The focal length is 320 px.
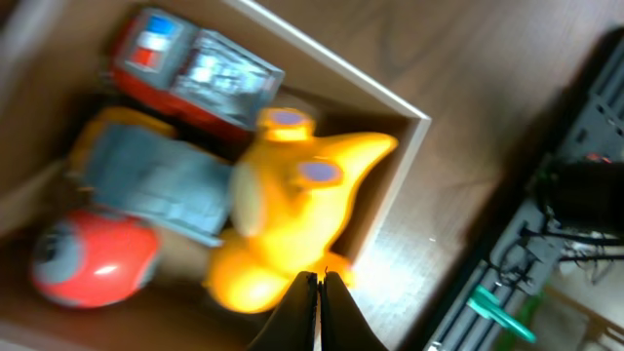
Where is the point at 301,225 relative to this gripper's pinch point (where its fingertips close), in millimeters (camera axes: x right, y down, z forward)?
(-5, -11, 52)

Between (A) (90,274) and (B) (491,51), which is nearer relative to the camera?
(A) (90,274)

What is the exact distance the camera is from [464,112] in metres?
0.30

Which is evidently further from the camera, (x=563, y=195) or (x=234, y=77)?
(x=563, y=195)

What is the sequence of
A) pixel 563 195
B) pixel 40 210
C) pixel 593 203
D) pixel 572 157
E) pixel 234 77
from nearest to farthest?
pixel 234 77
pixel 40 210
pixel 593 203
pixel 563 195
pixel 572 157

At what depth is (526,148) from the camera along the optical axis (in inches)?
12.85

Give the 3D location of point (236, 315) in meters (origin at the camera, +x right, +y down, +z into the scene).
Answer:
(-0.063, 0.112, 0.252)

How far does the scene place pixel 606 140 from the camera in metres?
0.32

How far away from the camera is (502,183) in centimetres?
32.1

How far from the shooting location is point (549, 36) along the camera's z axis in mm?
328

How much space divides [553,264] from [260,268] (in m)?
0.30

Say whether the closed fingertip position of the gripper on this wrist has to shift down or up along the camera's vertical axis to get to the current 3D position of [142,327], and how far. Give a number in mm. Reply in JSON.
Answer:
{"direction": "down", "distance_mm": 63}

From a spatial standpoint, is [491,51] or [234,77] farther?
[491,51]

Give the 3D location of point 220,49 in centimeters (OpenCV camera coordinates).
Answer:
(-5.2, -7.1, 17.6)

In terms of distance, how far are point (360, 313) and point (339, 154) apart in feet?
0.33

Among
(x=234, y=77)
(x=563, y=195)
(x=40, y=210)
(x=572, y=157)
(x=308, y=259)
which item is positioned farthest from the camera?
(x=572, y=157)

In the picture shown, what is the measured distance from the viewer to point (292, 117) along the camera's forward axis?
16.7 cm

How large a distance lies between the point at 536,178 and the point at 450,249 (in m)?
0.11

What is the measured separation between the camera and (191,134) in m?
0.21

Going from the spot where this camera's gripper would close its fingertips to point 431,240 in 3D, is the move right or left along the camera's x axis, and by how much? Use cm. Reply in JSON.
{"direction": "right", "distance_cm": 11.3}

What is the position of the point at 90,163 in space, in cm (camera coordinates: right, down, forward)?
(-11.9, -0.7, 16.7)

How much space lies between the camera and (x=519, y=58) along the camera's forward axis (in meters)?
0.32

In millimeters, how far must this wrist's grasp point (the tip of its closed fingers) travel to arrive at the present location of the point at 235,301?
104

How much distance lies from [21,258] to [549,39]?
1.607 ft

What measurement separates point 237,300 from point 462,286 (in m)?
0.23

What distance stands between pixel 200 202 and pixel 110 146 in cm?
5.5

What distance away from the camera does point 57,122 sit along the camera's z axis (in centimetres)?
18.9
